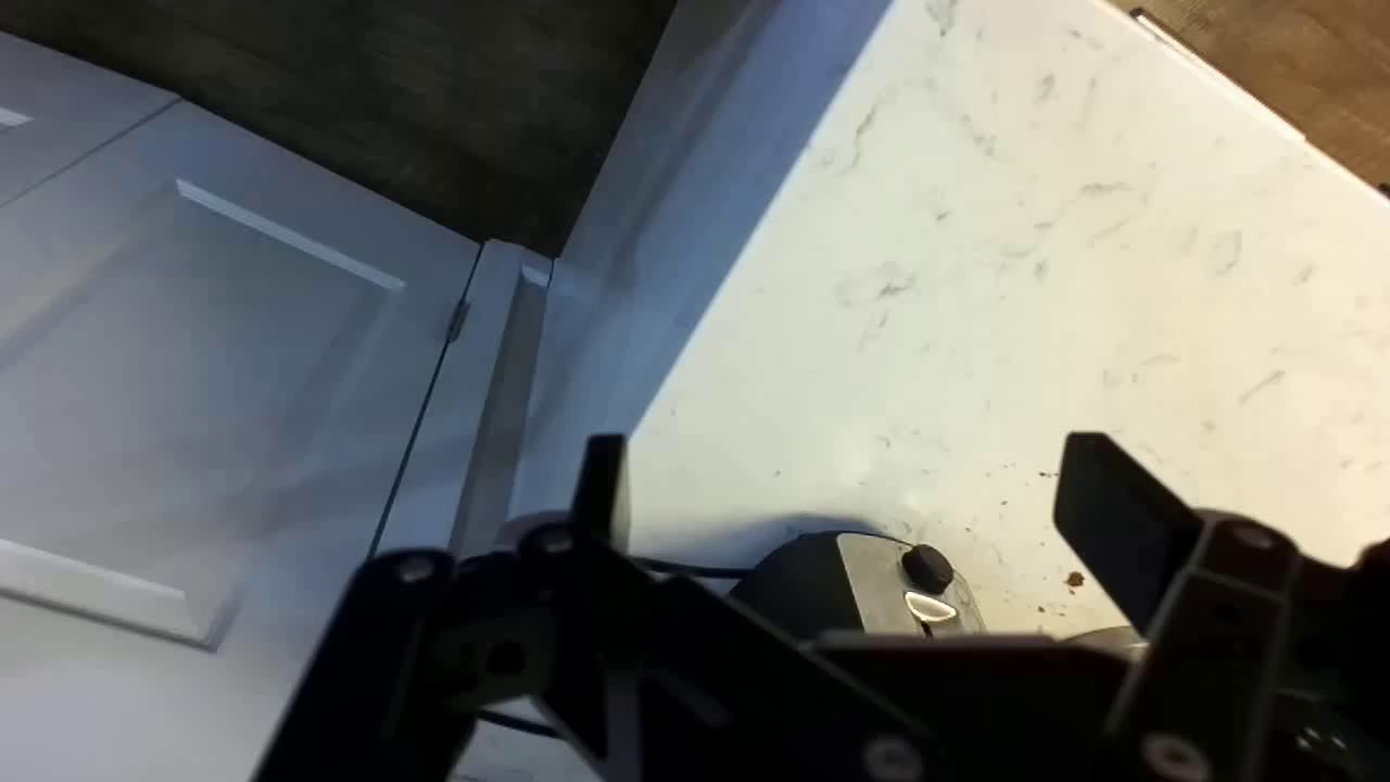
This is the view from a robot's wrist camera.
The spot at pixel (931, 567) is 0.042 meters above the countertop.
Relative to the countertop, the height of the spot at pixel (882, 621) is 0.077 meters.
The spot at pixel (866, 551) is 0.031 meters above the countertop.
